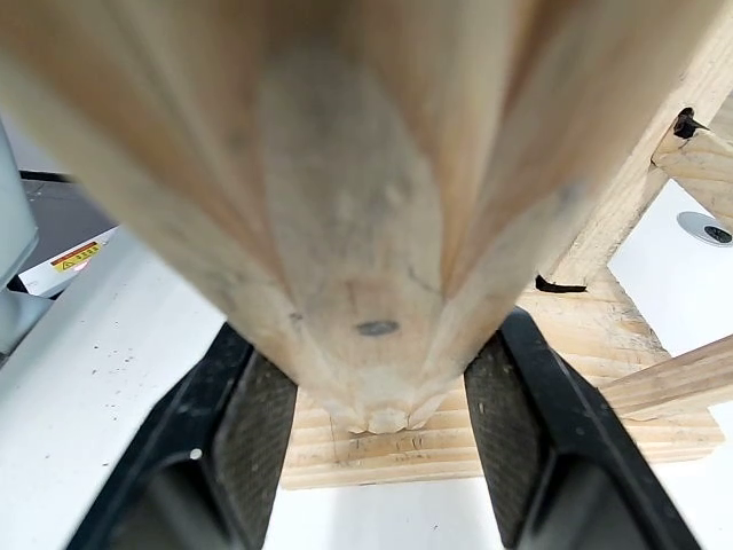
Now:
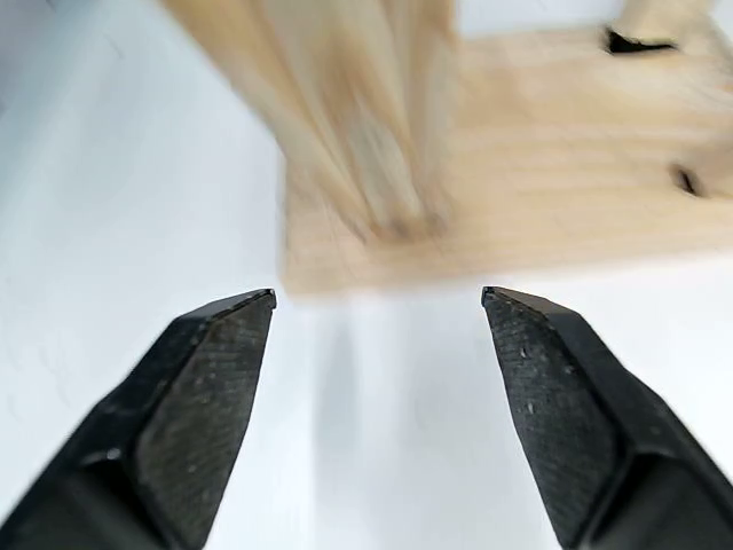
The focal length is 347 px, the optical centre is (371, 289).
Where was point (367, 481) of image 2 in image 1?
out of view
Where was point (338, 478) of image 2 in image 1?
out of view
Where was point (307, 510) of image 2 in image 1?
out of view
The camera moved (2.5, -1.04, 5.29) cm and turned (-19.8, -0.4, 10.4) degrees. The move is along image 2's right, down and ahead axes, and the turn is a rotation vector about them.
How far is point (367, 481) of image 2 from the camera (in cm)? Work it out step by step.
Same point in image 1: out of view, so can't triangulate
Depth ≈ 13.3 cm
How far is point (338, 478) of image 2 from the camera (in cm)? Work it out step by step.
Same point in image 1: out of view, so can't triangulate
Depth ≈ 13.4 cm
